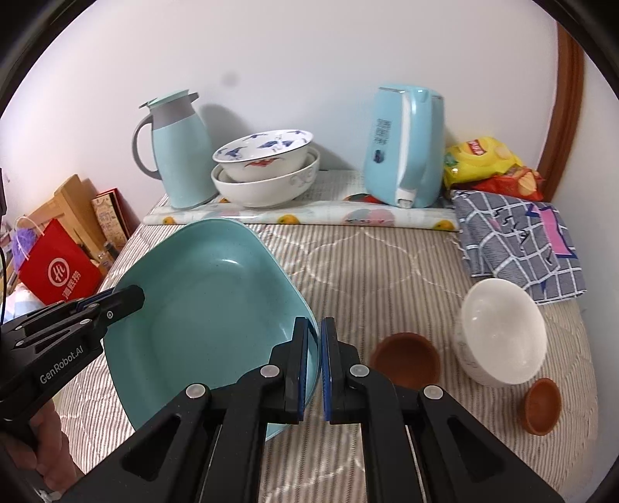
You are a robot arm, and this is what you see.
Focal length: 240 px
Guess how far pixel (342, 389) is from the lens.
7.2 cm.
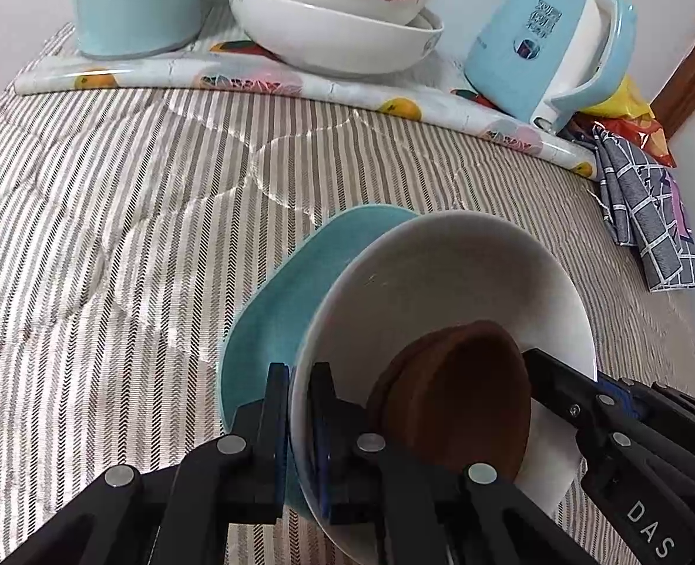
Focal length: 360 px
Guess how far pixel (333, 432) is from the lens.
8.1 cm.
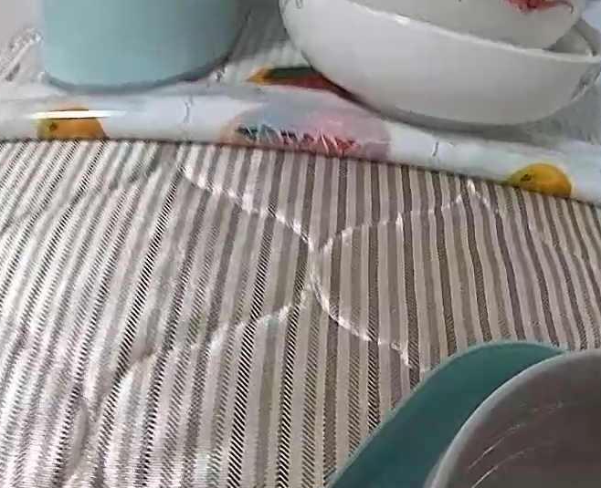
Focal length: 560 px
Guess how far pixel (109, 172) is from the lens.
27.2 cm.
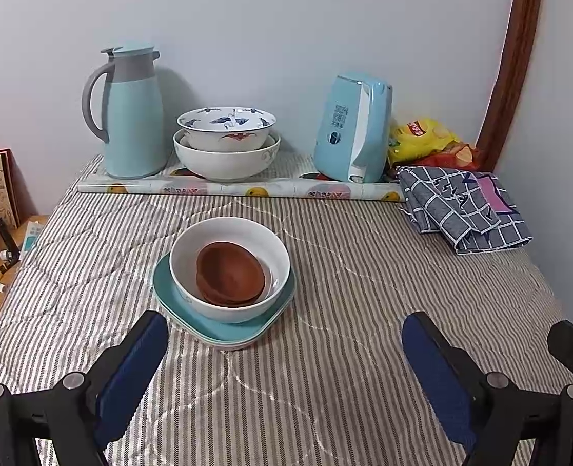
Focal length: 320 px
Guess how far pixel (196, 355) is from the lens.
29.8 cm.
